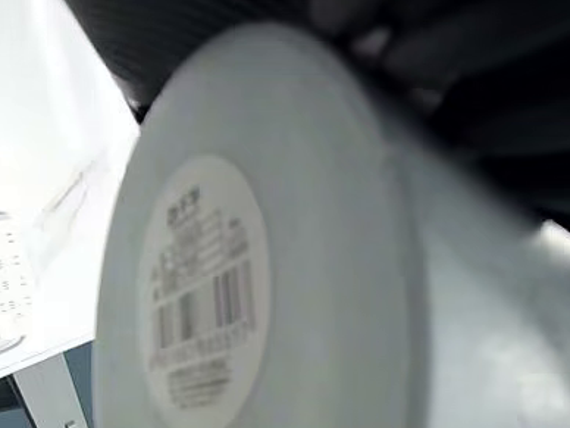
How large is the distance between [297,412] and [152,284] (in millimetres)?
40

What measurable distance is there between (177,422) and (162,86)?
0.202 feet

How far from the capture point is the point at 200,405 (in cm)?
7.0

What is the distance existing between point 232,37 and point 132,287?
0.049 metres

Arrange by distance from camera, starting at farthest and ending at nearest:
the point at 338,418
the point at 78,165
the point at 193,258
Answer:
the point at 78,165, the point at 193,258, the point at 338,418

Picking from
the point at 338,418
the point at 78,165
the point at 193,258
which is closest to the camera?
the point at 338,418

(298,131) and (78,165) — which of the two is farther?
(78,165)

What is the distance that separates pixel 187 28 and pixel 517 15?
52mm

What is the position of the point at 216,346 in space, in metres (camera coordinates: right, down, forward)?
(-0.011, 0.021, 0.070)

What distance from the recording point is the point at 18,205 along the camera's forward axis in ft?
2.358

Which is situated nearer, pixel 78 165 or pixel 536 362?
pixel 536 362

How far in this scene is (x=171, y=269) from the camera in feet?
0.265

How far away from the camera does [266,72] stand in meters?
0.069

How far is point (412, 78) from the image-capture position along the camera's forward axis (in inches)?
2.31

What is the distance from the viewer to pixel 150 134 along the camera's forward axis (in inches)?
3.51

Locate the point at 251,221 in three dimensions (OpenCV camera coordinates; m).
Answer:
(-0.005, 0.001, 0.068)

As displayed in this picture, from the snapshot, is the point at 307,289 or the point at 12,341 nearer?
the point at 307,289

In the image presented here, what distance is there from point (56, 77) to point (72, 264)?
0.316 metres

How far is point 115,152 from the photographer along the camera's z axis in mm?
769

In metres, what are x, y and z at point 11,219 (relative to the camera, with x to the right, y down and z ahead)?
(-0.404, 0.013, 0.721)

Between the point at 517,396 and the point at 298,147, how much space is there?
47mm

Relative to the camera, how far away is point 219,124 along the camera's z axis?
0.075 meters

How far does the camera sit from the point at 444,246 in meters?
0.054
